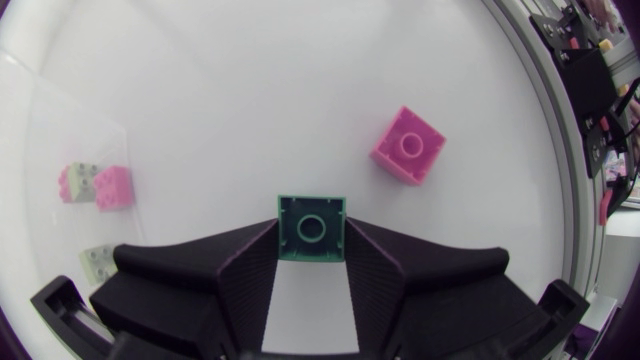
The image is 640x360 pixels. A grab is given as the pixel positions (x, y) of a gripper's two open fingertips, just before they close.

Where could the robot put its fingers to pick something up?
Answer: [[365, 122], [435, 176]]

